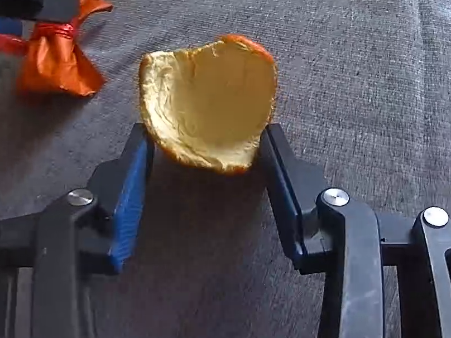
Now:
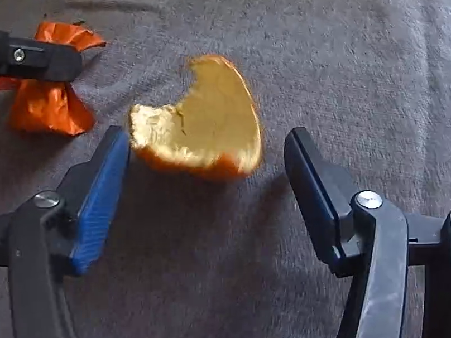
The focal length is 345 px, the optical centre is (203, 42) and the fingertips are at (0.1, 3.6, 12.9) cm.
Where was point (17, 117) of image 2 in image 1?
[25, 82]
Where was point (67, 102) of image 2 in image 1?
[76, 64]
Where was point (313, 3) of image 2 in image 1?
out of view
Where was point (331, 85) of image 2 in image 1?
[331, 39]
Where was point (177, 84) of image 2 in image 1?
[183, 42]
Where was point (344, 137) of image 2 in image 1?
[346, 86]
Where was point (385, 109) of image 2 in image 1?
[384, 59]
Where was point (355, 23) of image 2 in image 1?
out of view
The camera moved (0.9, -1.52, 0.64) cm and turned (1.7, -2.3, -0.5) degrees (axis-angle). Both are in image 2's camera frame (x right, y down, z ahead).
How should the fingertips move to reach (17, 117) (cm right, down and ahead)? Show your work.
Match in image 1: (25, 82)
Lens distortion: too large to triangulate
Estimated depth ≈ 15.4 cm
Right of the camera ≈ -9.5 cm
Down from the camera ≈ 3.8 cm
Offset = (right, down, depth) - fingertips = (-9.5, 3.8, 15.4) - (0.1, 3.6, 12.9) = (-9.6, 0.2, 2.5) cm
Would the fingertips close on that exact spot? no
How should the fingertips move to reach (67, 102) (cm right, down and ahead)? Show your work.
Match in image 1: (76, 64)
Lens distortion: too large to triangulate
Estimated depth ≈ 16.1 cm
Right of the camera ≈ -6.8 cm
Down from the camera ≈ 3.0 cm
Offset = (right, down, depth) - fingertips = (-6.8, 3.0, 16.1) - (0.1, 3.6, 12.9) = (-6.9, -0.6, 3.2) cm
Would the fingertips close on that exact spot? no
